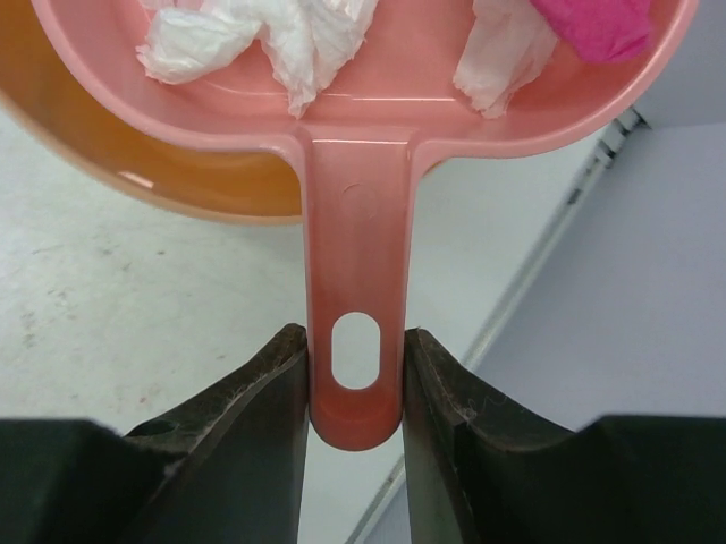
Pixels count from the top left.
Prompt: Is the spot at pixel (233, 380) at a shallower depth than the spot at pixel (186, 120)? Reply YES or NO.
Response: YES

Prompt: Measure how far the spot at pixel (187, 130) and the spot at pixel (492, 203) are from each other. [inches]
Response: 16.9 in

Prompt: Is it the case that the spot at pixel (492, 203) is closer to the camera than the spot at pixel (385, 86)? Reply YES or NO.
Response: NO

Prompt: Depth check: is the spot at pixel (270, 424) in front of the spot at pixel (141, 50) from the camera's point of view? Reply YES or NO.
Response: YES

